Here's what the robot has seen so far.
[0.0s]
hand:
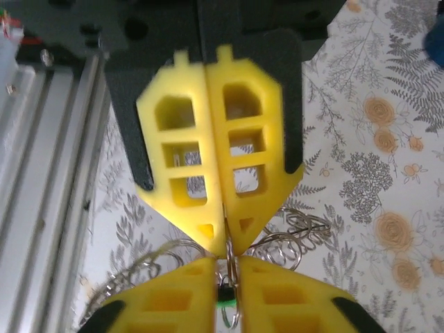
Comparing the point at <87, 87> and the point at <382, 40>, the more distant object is the point at <382, 40>.
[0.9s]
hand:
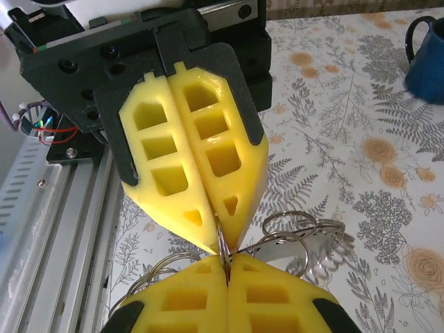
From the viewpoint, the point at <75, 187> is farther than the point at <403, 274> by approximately 3.0 inches.
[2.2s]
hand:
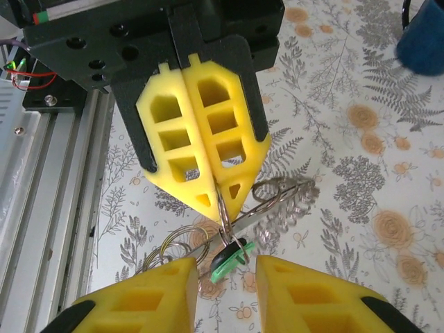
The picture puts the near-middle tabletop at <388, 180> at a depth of 12.3 inches.
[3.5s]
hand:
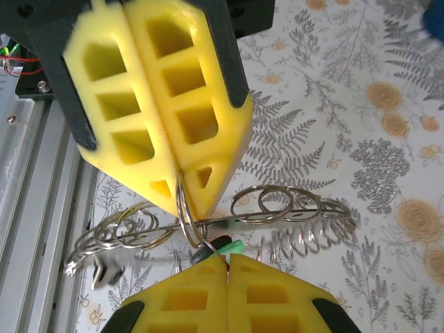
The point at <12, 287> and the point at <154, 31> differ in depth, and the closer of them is the point at <154, 31>.
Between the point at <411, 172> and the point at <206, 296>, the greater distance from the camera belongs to the point at <411, 172>.
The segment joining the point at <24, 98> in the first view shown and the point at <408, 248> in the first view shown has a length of 17.2 inches.
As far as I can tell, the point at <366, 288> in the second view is 9.8 inches from the camera.
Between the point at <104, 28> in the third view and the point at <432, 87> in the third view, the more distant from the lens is the point at <432, 87> in the third view.
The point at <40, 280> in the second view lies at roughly 10.5 inches from the camera.
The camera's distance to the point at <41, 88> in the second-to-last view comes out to 13.2 inches.
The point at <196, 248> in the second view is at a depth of 10.9 inches.
